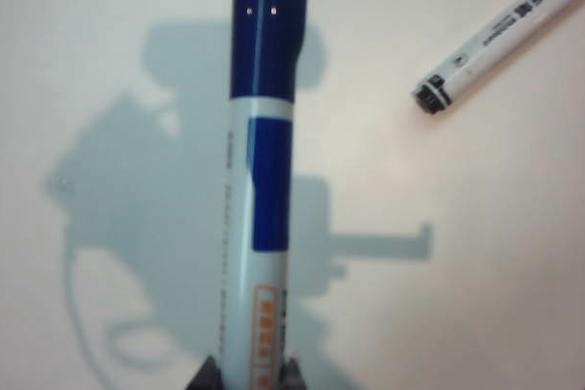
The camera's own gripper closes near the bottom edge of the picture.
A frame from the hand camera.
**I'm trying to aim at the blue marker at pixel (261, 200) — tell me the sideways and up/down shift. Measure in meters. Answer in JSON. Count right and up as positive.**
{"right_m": 0.003, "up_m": 0.039}

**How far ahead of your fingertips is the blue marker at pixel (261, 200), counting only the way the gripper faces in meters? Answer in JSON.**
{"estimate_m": 0.007}

